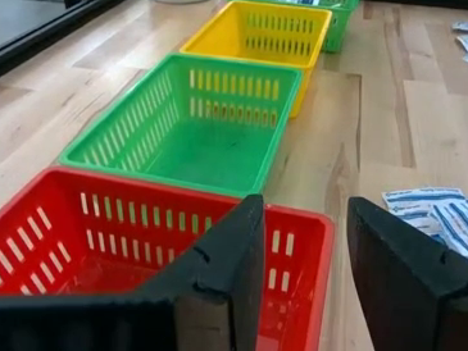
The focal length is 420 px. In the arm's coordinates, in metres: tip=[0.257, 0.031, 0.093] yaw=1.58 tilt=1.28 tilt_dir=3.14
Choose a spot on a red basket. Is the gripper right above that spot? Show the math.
Red basket: pixel (90, 231)
Spot straight below the gripper: below the picture
Offset right in the picture: about -0.117 m
Offset up in the picture: about 0.092 m
Picture right, in the arm's axes = (cos(yaw), sin(yaw)) = (cos(1.58), sin(1.58)) = (-0.009, 1.000)
Picture up, in the arm's axes = (-sin(yaw), cos(yaw)) = (-1.000, -0.009)
Move = offset right * picture right + offset up * picture up = -0.117 * (-0.009, 1.000) + 0.092 * (-1.000, -0.009) = (-0.091, -0.118) m
New position = tip + move = (0.257, 0.031) + (-0.091, -0.118) = (0.166, -0.087) m
Distance to move = sqrt((-0.091)^2 + (-0.118)^2) = 0.149 m
Lined up (within 0.02 m)? 0.149 >= 0.02, so no
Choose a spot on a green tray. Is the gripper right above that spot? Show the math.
Green tray: pixel (189, 132)
Spot straight below the gripper: below the picture
Offset right in the picture: about -0.081 m
Offset up in the picture: about 0.227 m
Picture right, in the arm's axes = (cos(yaw), sin(yaw)) = (cos(1.58), sin(1.58)) = (-0.009, 1.000)
Picture up, in the arm's axes = (-sin(yaw), cos(yaw)) = (-1.000, -0.009)
Move = offset right * picture right + offset up * picture up = -0.081 * (-0.009, 1.000) + 0.227 * (-1.000, -0.009) = (-0.226, -0.083) m
New position = tip + move = (0.257, 0.031) + (-0.226, -0.083) = (0.031, -0.052) m
Distance to move = sqrt((-0.226)^2 + (-0.083)^2) = 0.241 m
Lined up (within 0.02 m)? 0.241 >= 0.02, so no
